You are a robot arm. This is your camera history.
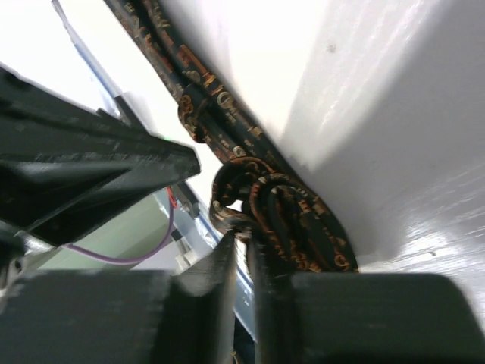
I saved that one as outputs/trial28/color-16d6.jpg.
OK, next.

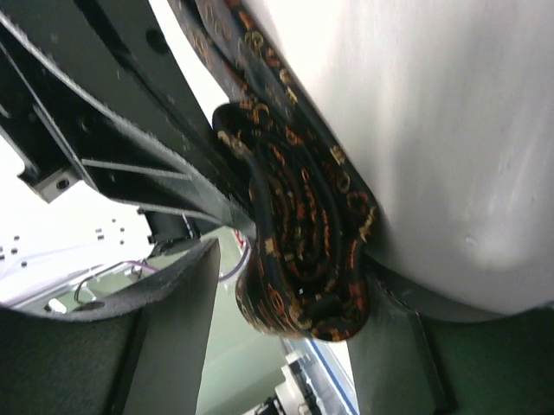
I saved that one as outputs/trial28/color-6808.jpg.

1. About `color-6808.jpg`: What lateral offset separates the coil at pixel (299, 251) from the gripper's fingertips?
8 millimetres to the right
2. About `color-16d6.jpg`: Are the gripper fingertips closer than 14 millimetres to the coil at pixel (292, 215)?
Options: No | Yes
No
